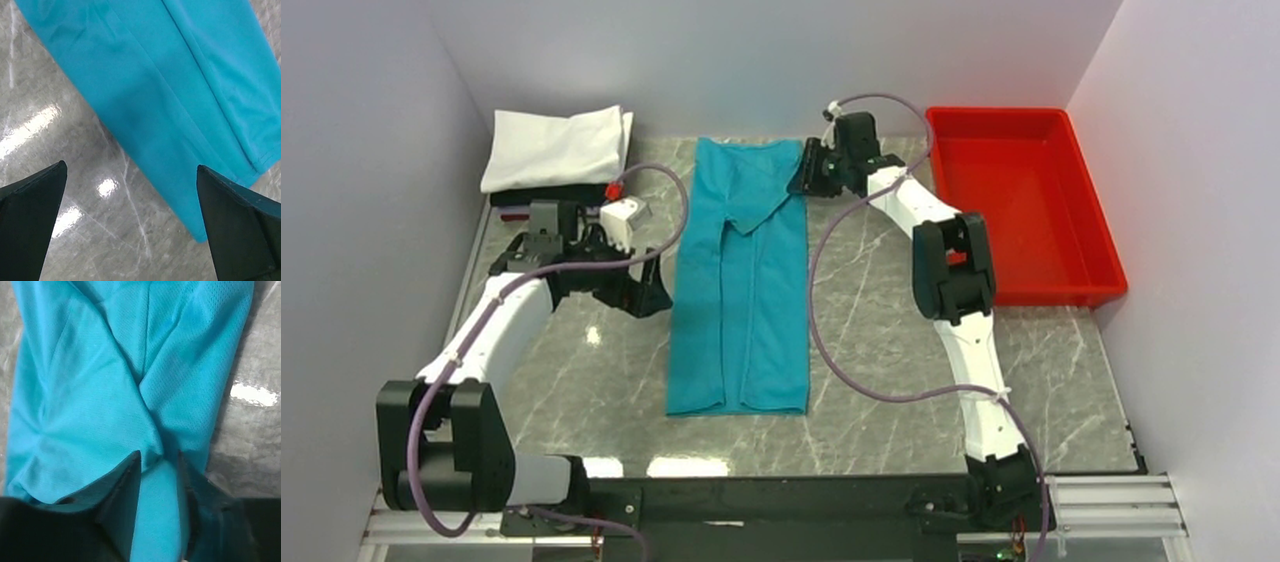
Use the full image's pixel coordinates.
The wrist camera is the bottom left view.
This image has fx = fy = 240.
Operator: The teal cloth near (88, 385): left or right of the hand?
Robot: Left.
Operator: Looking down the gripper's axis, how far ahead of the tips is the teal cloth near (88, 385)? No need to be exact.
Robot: 3in.
